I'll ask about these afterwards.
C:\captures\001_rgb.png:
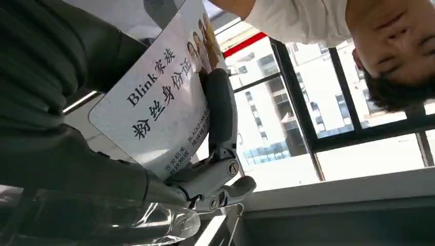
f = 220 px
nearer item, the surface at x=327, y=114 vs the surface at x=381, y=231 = the surface at x=381, y=231
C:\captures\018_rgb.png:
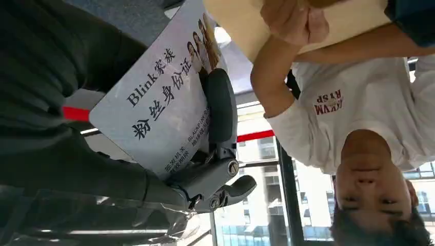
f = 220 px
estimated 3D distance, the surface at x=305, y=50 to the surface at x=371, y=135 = 0.30m
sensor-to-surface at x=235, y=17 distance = 0.39m
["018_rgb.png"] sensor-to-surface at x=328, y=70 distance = 0.73m
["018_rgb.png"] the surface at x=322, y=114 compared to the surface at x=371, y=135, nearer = the surface at x=371, y=135
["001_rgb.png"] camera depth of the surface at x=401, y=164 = 3.02m
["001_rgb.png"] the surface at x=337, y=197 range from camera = 3.04m
